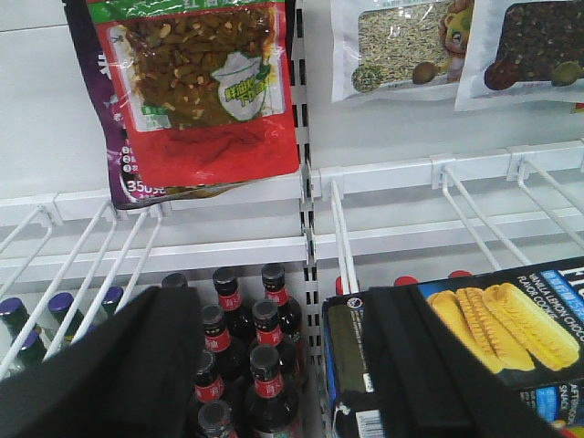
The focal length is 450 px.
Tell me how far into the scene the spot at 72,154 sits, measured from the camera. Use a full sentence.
Relative to the camera, the spot at 72,154 sits at a depth of 501 millimeters.

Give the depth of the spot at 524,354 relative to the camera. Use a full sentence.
The camera is separated from the spot at 524,354 by 227 millimeters.

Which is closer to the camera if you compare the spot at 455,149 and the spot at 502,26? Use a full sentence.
Of the spot at 455,149 and the spot at 502,26, the camera is closer to the spot at 502,26.

